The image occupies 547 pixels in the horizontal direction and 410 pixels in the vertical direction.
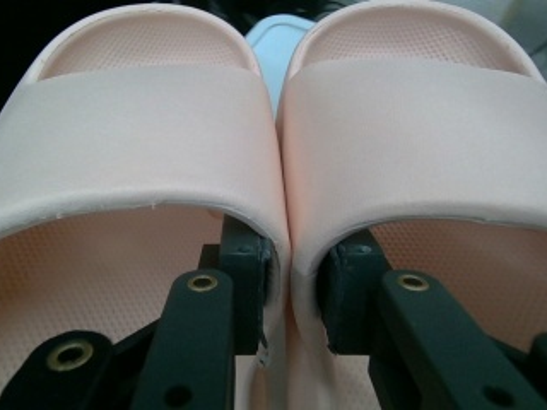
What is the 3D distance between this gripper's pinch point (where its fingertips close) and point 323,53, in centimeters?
7.9

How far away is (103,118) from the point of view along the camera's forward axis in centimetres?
8.9

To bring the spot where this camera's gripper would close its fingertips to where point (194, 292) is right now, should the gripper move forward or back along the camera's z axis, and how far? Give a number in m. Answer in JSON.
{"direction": "back", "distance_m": 0.049}

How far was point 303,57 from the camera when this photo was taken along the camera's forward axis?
0.478ft

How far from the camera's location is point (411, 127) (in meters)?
0.087

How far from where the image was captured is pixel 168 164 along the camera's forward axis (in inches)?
3.19

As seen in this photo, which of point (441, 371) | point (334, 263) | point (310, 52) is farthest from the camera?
point (310, 52)

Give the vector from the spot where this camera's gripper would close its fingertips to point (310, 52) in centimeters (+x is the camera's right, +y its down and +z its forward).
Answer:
(1.1, -6.7, 3.5)

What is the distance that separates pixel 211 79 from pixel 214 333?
3.14 inches

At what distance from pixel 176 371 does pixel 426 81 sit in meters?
0.090

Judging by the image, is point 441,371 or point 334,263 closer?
point 441,371

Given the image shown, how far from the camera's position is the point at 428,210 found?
0.246ft

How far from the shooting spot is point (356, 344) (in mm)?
78

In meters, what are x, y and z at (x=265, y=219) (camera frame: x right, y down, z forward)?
(-0.002, 0.003, 0.083)

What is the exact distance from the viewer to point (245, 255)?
2.93 inches

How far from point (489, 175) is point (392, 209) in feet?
0.071

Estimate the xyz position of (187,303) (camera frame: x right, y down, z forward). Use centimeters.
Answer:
(-1.4, 1.6, 6.1)

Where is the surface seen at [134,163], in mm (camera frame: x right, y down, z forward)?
(-30, -9, 80)

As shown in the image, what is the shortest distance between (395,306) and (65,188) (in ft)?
0.219

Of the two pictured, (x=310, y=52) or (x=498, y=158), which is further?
(x=310, y=52)

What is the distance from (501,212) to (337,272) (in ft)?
0.109

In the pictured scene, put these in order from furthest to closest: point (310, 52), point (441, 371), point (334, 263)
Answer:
point (310, 52)
point (334, 263)
point (441, 371)

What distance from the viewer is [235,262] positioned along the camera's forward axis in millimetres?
74

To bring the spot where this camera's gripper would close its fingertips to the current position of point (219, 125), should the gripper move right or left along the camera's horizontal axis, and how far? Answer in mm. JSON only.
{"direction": "left", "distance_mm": 17}

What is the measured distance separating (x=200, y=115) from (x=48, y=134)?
0.036m

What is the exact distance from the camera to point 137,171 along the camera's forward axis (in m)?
0.078

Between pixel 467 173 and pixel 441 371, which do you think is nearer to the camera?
pixel 441 371
